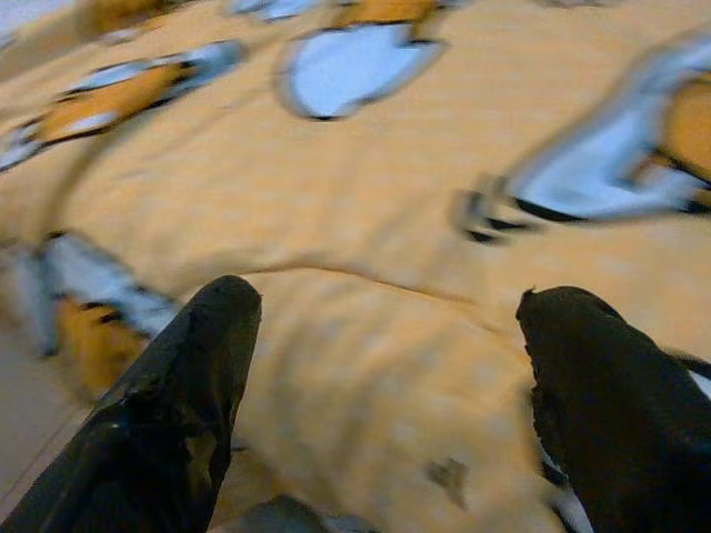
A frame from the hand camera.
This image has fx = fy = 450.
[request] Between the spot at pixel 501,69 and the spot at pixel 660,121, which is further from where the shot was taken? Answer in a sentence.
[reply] In this photo, of the spot at pixel 660,121 and the spot at pixel 501,69, the more distant one is the spot at pixel 501,69.
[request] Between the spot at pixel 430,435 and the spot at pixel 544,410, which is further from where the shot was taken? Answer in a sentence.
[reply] In this photo, of the spot at pixel 544,410 and the spot at pixel 430,435, the more distant one is the spot at pixel 430,435.
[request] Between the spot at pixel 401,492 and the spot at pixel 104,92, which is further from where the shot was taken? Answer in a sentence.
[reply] In this photo, of the spot at pixel 104,92 and the spot at pixel 401,492, the more distant one is the spot at pixel 104,92.
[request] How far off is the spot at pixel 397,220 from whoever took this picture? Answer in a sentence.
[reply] The spot at pixel 397,220 sits 26.5 cm from the camera.
